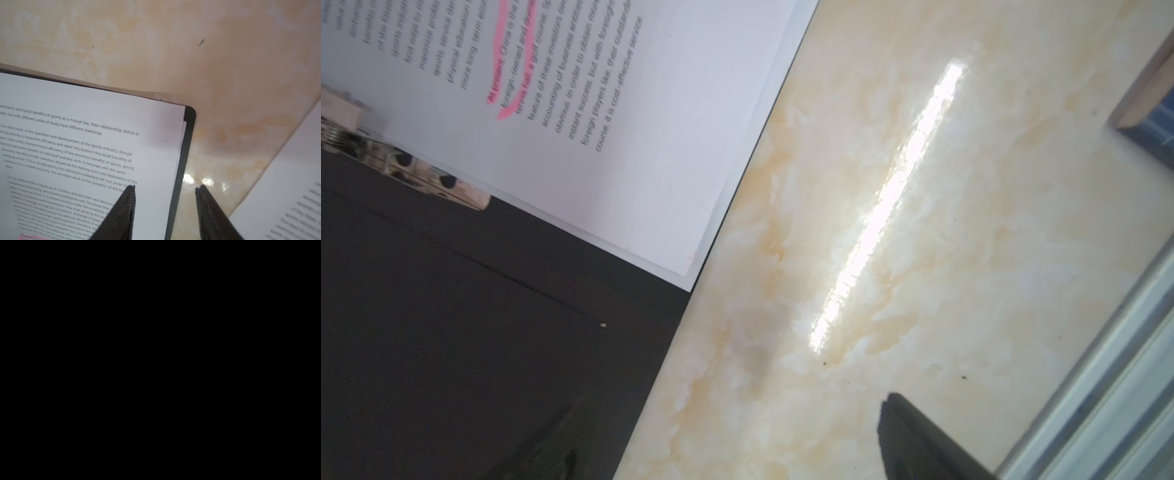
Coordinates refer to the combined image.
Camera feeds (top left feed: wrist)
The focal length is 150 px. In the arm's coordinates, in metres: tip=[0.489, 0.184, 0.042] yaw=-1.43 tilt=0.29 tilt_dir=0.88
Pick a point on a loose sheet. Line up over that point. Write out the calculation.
Loose sheet: at (318, 160)
Going straight down, the gripper lands at: (170, 166)
Error right in the image ≈ 0.101 m
Error up in the image ≈ 0.017 m
Image right, in the arm's axes = (cos(yaw), sin(yaw)) = (cos(-1.43), sin(-1.43)) = (0.140, -0.990)
Image up, in the arm's axes = (-sin(yaw), cos(yaw)) = (0.990, 0.140)
Move = error right * image right + error up * image up = 0.101 * (0.140, -0.990) + 0.017 * (0.990, 0.140) = (0.031, -0.098) m
Goal = tip + move = (0.489, 0.184) + (0.031, -0.098) = (0.520, 0.086) m
Length of the move = sqrt(0.031^2 + (-0.098)^2) = 0.103 m
Lined up to begin with (within 0.02 m)? 0.103 >= 0.02, so no
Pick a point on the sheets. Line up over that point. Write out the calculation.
Sheets: at (71, 126)
Going straight down, the gripper lands at: (170, 166)
Error right in the image ≈ -0.088 m
Error up in the image ≈ 0.027 m
Image right, in the arm's axes = (cos(yaw), sin(yaw)) = (cos(-1.43), sin(-1.43)) = (0.140, -0.990)
Image up, in the arm's axes = (-sin(yaw), cos(yaw)) = (0.990, 0.140)
Move = error right * image right + error up * image up = -0.088 * (0.140, -0.990) + 0.027 * (0.990, 0.140) = (0.014, 0.091) m
Goal = tip + move = (0.489, 0.184) + (0.014, 0.091) = (0.503, 0.275) m
Length of the move = sqrt(0.014^2 + 0.091^2) = 0.092 m
Lined up to begin with (within 0.02 m)? 0.092 >= 0.02, so no
